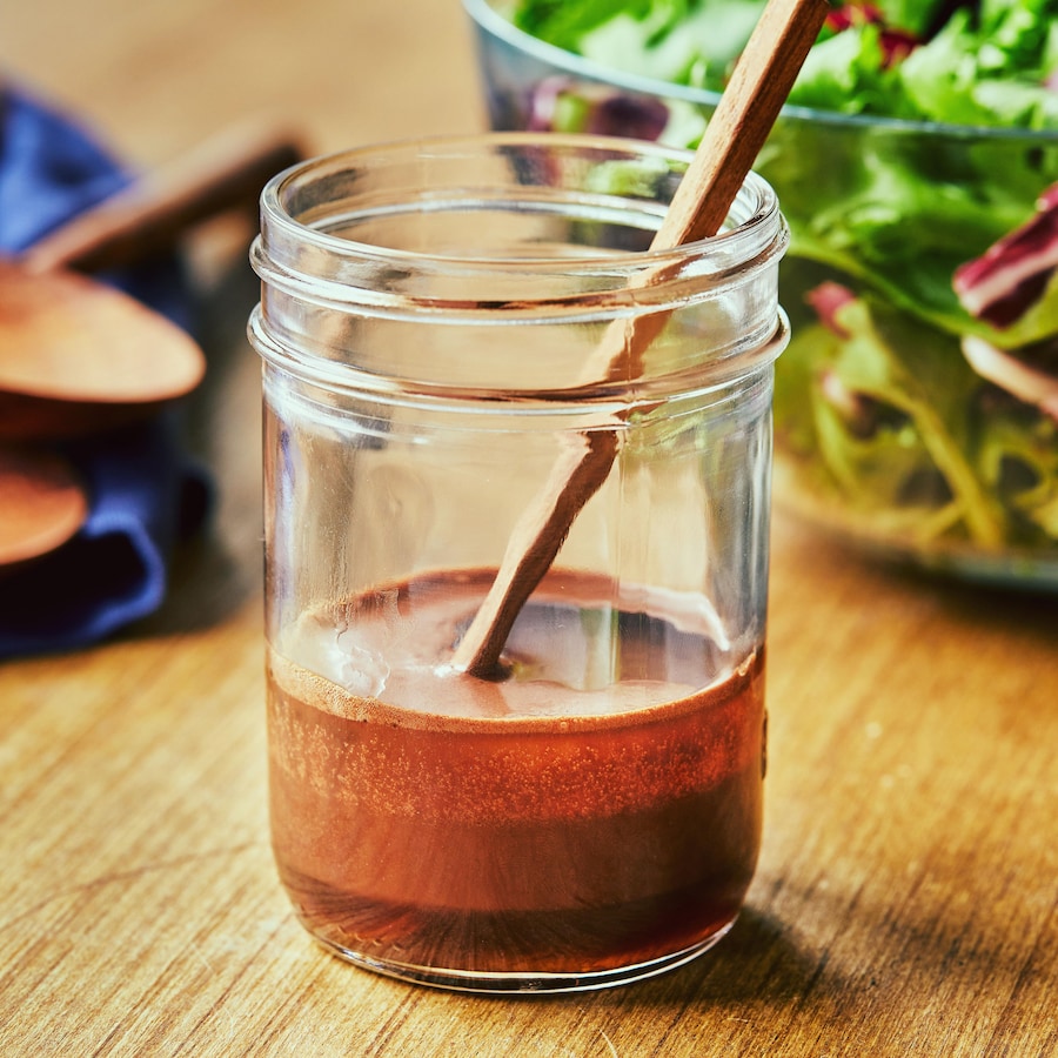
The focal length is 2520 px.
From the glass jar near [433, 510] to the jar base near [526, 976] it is 78 mm.
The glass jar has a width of 79 mm.
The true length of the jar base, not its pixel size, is 66 mm.
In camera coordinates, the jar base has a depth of 407 mm.
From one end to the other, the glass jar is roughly 137 mm.
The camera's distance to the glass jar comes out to 418 mm.
